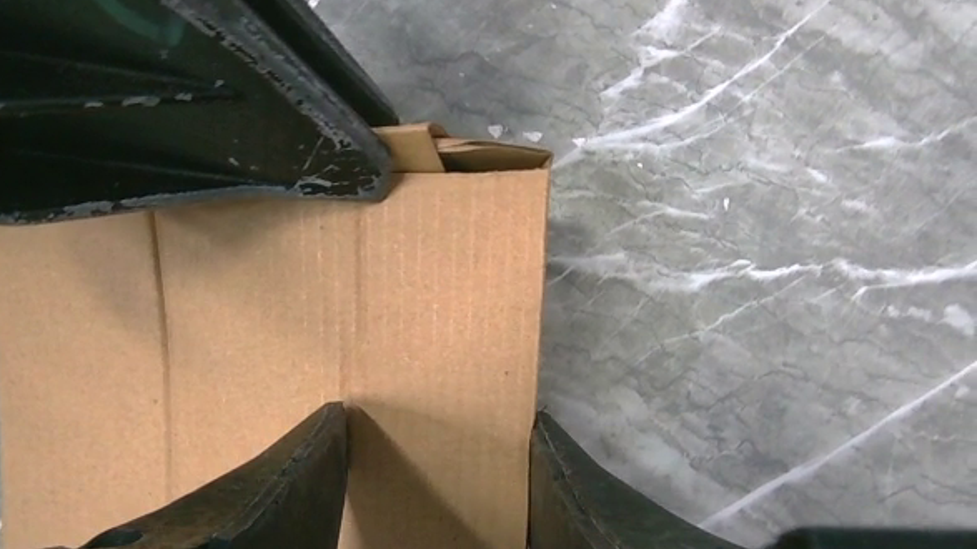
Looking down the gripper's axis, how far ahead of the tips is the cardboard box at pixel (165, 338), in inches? About 0.8 inches.
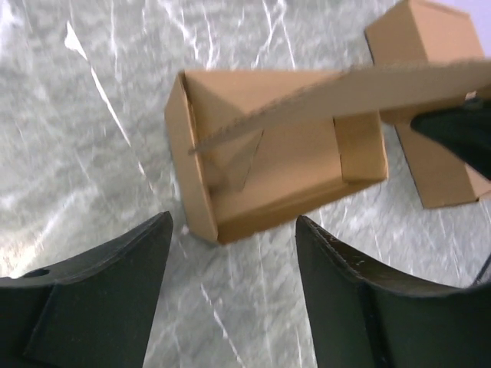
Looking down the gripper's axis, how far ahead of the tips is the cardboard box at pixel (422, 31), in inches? About 11.7 inches.
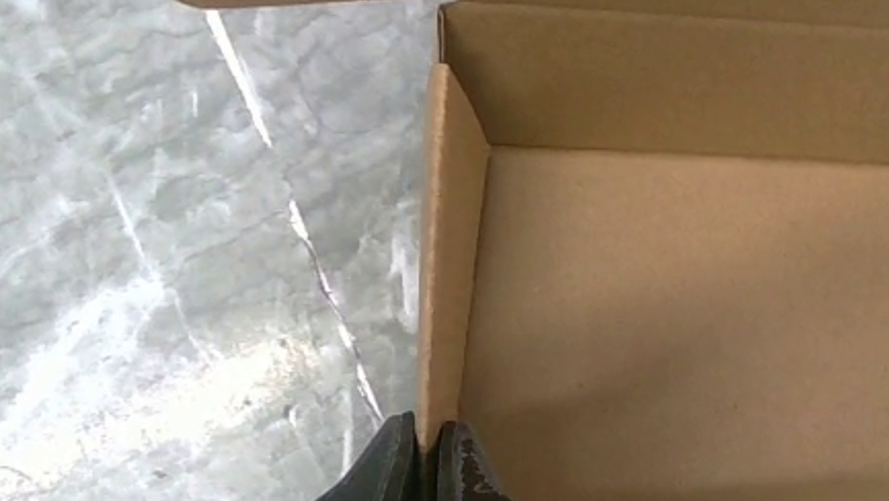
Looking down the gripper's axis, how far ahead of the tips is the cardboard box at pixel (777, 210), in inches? About 2.6 inches.
